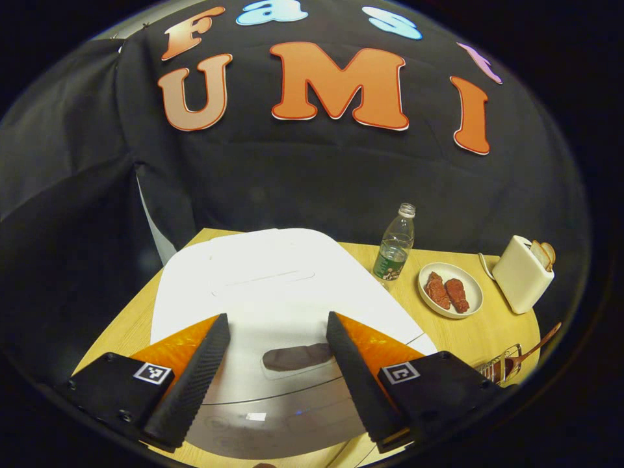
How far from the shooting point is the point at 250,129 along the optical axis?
510mm

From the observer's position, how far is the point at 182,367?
66mm

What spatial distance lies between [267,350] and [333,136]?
53.9 cm

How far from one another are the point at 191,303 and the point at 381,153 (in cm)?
55.4

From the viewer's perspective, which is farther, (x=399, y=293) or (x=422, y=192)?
(x=422, y=192)

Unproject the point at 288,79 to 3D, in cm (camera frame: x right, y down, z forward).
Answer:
(-3.7, -46.0, 40.1)

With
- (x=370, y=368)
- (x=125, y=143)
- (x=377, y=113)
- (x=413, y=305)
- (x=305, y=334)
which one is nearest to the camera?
(x=370, y=368)

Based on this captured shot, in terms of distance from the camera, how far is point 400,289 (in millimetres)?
433

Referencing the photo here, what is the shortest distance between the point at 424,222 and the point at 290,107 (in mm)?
538

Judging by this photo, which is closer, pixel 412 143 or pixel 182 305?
pixel 182 305

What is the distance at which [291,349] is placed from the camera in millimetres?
135

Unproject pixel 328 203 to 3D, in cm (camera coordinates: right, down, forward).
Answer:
(5.1, -10.2, 61.2)

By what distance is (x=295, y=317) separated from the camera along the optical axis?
167 mm

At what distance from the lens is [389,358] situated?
0.285ft

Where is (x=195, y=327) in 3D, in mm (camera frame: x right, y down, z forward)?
(-76, 73, 112)

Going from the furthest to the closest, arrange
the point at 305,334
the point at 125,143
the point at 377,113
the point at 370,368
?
the point at 125,143 > the point at 377,113 > the point at 305,334 > the point at 370,368

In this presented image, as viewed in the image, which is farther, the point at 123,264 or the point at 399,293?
the point at 123,264

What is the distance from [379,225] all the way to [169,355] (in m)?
0.630

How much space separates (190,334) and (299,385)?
0.276ft

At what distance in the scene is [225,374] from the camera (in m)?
0.108

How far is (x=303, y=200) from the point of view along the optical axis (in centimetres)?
62.1

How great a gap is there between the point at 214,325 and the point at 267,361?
0.050m

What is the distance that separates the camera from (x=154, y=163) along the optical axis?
62.2 centimetres
